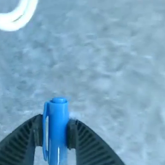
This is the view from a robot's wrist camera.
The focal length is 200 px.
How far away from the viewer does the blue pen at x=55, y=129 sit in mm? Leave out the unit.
119
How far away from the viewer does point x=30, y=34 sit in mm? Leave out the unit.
184
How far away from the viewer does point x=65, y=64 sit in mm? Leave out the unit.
189
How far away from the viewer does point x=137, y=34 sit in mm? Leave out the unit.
197
